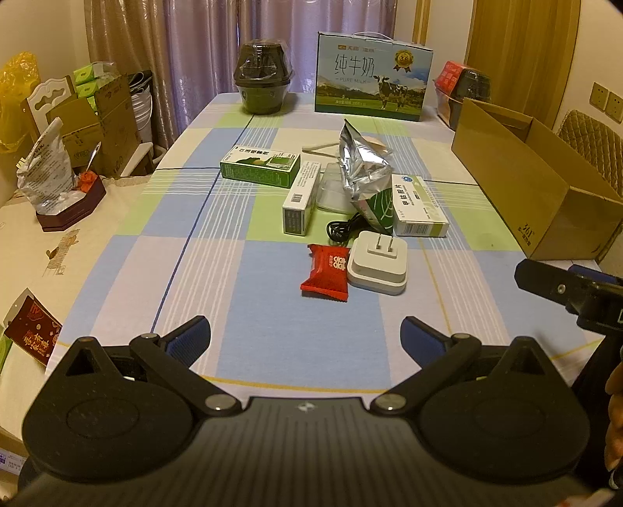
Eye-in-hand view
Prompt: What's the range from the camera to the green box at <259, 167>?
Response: 41.1 centimeters.

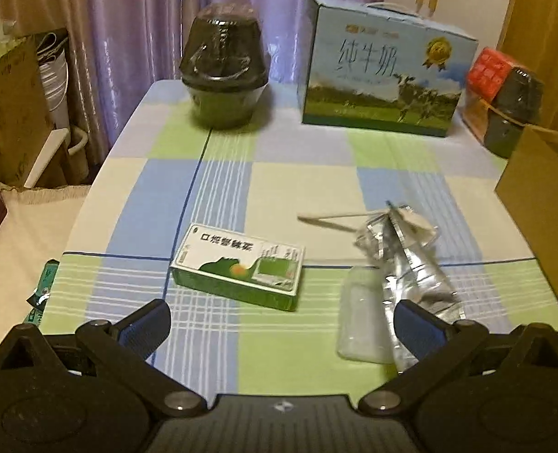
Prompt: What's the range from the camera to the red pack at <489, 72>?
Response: 50.2 centimeters.

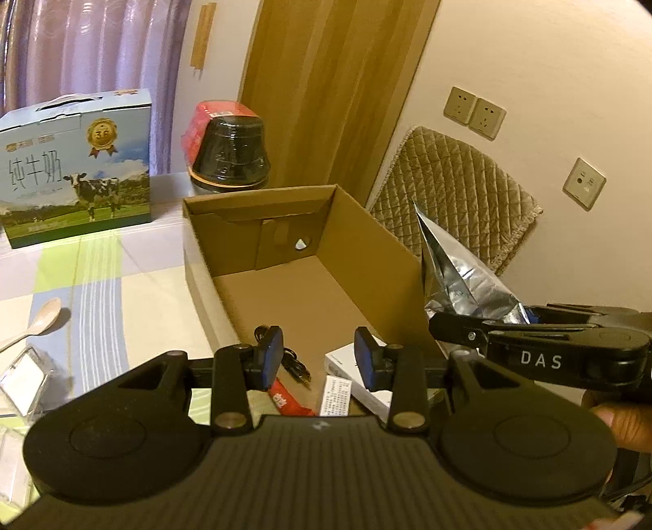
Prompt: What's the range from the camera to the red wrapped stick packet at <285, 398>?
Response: 27.4 centimeters.

